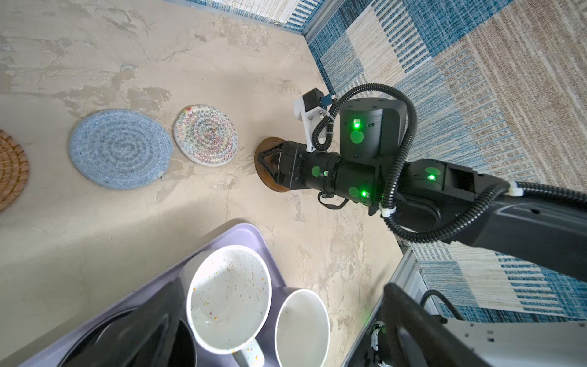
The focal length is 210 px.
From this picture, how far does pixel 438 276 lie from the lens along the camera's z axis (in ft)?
2.00

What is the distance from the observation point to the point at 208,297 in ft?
0.89

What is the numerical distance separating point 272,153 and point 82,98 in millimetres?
262

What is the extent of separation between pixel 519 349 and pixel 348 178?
0.27 m

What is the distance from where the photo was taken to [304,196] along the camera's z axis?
17.32 inches

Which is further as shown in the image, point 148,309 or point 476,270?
point 476,270

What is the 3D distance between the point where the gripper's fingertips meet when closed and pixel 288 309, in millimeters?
259

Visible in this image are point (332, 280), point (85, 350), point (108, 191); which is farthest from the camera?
point (332, 280)

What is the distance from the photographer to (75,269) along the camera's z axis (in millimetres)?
214

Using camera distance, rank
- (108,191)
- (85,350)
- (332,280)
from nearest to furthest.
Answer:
(85,350) < (108,191) < (332,280)

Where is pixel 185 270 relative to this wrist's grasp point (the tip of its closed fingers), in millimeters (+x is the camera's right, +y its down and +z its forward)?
(-109, 48, 139)

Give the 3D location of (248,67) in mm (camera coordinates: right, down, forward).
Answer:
(-75, -231, 461)

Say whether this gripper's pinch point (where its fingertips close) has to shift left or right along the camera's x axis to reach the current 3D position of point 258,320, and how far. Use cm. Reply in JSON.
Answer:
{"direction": "left", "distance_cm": 2.4}

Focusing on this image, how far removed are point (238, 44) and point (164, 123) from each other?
26.8 centimetres

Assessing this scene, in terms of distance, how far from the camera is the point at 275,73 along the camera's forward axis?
1.678 ft

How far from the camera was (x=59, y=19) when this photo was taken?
0.903 ft

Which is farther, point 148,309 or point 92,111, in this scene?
point 92,111

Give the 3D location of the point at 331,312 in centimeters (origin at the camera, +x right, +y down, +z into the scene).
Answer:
(9.3, 23.9, 38.8)

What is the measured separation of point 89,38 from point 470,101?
2.373 feet

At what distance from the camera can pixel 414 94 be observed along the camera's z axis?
539mm

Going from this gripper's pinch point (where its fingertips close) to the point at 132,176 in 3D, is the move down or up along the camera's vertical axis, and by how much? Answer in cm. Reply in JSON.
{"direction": "up", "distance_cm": 5.2}

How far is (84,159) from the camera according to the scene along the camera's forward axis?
0.794 ft

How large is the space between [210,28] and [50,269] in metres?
0.45

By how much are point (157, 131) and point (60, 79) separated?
0.387 ft

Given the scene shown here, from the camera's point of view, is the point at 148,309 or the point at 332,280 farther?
the point at 332,280

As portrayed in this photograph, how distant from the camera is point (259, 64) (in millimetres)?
487

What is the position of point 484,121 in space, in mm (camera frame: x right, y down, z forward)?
(452, -116, 457)
